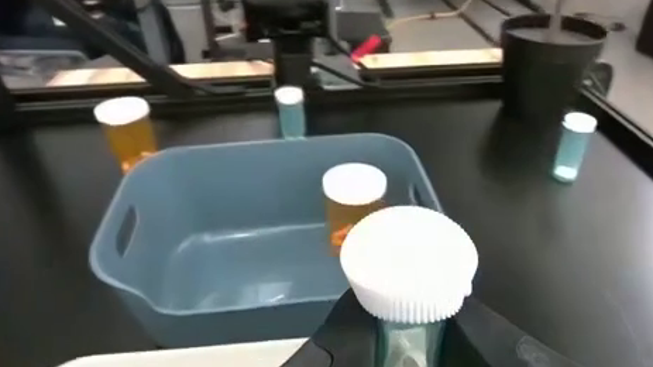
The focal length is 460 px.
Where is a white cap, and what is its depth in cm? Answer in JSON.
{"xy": [408, 250], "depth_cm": 8.5}
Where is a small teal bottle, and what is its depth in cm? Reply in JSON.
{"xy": [581, 123], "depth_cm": 41.5}
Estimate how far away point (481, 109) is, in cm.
56.9
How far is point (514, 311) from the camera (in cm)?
31.6
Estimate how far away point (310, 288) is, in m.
0.334
